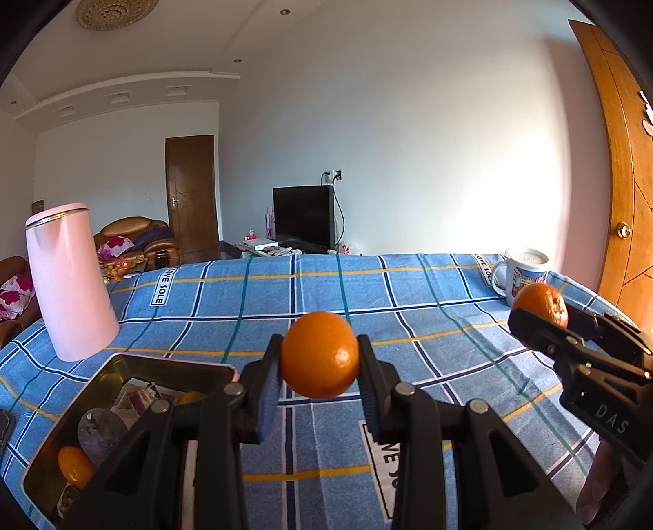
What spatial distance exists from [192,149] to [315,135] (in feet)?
9.581

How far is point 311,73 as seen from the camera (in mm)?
1575

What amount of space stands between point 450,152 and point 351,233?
89.6 cm

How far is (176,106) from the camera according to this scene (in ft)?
9.606

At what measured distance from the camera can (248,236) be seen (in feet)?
7.981

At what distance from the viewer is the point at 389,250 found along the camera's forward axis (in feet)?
4.936

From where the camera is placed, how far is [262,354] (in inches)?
10.94

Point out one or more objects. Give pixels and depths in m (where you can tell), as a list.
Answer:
- blue plaid cloth (408, 294): 0.391 m
- lighter wooden door (620, 171)
- brass knob (623, 231)

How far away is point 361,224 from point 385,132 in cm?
63.7

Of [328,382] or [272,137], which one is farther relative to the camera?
[272,137]

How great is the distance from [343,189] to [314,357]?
1.732 m

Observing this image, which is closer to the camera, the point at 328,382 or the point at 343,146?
the point at 328,382

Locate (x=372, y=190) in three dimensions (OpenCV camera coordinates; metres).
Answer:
(0.336, -0.565, 1.492)

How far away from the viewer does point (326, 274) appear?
410mm

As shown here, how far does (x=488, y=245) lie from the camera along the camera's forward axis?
100.5 cm

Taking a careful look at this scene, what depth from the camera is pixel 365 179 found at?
1509 mm

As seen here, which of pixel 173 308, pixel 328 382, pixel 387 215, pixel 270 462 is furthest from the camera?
pixel 387 215

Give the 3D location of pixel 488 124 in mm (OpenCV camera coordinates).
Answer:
(795, -726, 804)
